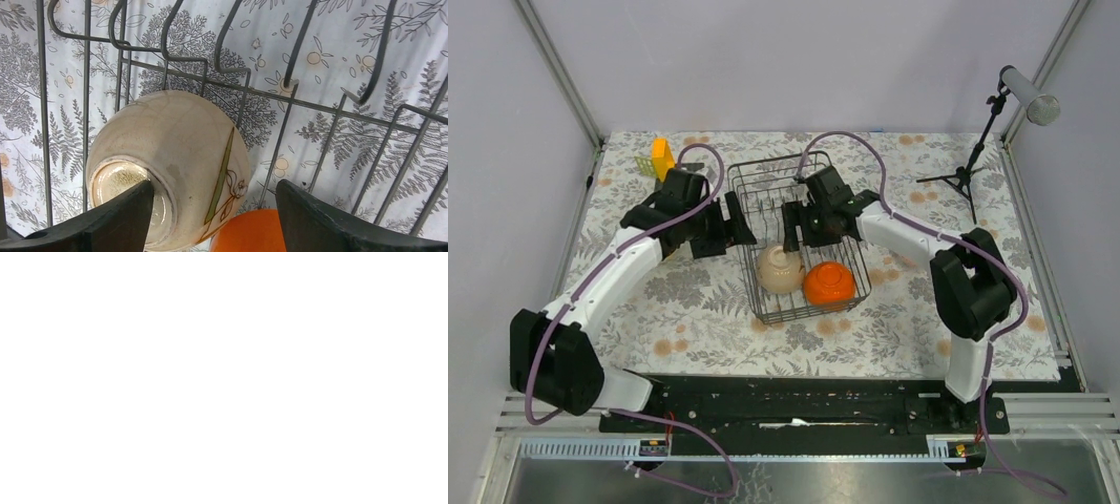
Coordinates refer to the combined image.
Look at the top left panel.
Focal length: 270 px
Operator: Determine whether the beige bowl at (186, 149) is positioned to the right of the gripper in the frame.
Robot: No.
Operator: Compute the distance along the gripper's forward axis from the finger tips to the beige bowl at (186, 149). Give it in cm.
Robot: Looks like 1.6 centimeters.
